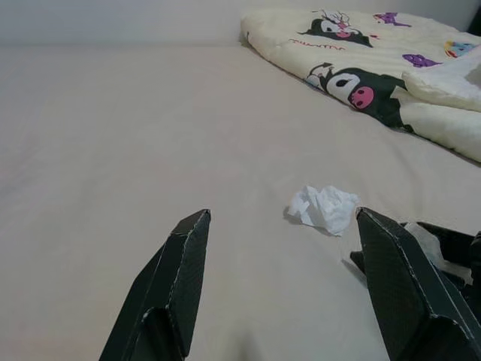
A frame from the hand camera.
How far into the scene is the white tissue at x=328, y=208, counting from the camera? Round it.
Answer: Roughly 29cm
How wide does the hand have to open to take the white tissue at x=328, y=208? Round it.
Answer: Roughly 6cm
